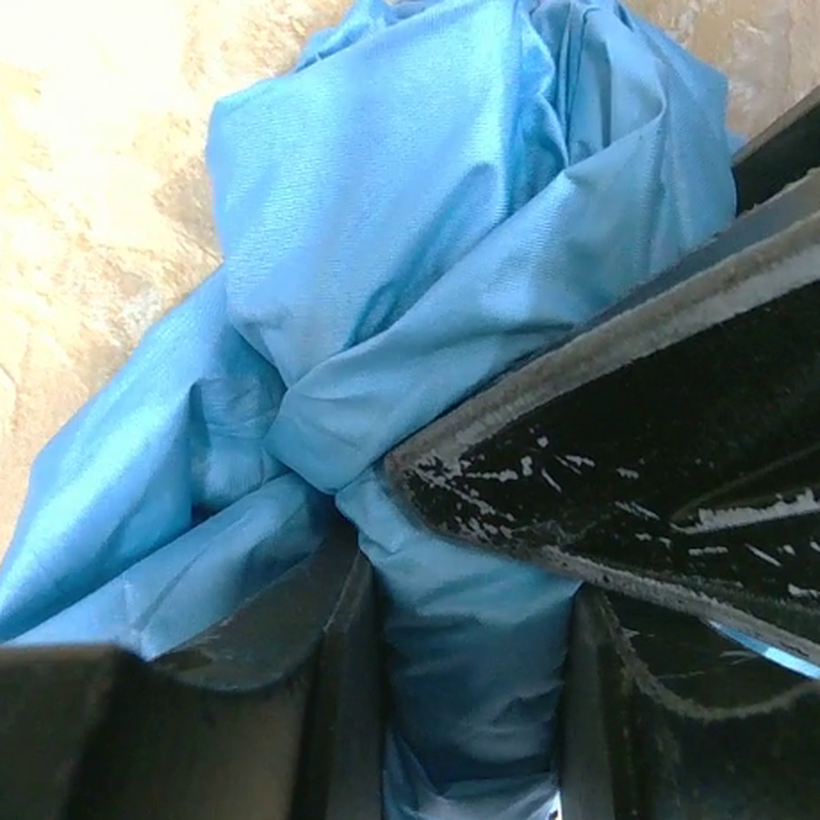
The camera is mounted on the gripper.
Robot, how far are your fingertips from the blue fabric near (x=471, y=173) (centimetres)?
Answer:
7.8 cm.
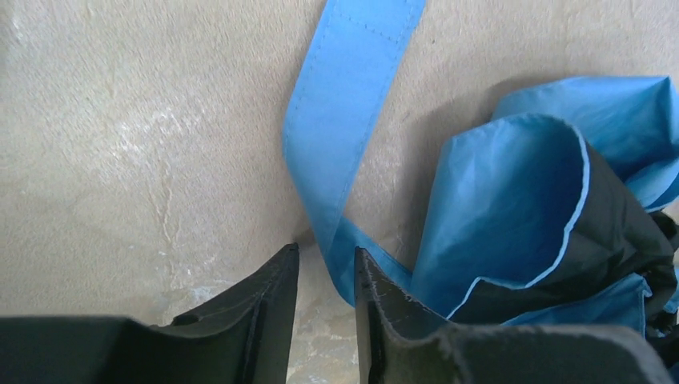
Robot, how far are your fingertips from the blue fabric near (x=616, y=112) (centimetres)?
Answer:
12.4 cm.
